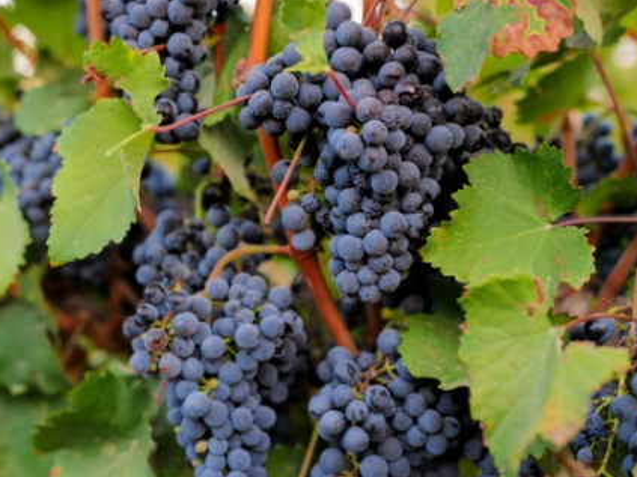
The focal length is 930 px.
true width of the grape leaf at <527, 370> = 73 millimetres
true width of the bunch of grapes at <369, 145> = 127 millimetres
